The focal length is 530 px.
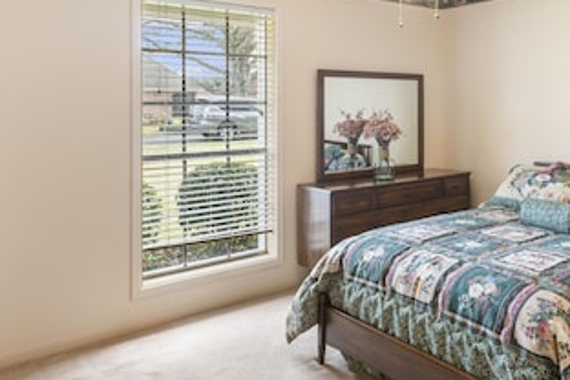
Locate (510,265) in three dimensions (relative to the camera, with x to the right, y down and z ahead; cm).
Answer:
(105, 36, 236)

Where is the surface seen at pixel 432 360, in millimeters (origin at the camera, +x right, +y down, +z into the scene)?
(669, 759, 2392)

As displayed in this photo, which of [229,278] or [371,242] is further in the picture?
[229,278]

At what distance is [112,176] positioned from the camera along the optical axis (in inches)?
148

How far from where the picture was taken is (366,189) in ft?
13.6

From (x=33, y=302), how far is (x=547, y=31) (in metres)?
4.09

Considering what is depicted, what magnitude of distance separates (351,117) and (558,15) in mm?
1947

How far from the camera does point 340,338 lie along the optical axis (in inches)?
119

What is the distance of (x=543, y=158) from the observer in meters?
4.14

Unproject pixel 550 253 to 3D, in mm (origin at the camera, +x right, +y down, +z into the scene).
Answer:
(1340, 330, 2511)

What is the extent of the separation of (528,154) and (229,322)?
273 cm

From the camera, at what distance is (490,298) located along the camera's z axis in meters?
2.17

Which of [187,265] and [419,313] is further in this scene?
[187,265]

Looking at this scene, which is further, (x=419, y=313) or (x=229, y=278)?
(x=229, y=278)

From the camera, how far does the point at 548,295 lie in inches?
79.4

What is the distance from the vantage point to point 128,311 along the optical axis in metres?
3.92

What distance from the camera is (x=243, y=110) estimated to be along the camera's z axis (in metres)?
4.20

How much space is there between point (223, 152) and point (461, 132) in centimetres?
230

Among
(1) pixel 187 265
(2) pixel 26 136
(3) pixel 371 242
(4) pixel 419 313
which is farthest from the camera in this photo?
(1) pixel 187 265

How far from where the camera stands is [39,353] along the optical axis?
367 cm

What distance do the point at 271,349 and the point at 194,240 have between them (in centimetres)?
111

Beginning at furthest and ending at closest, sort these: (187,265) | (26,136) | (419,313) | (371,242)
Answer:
(187,265)
(26,136)
(371,242)
(419,313)

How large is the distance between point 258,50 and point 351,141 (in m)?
1.08
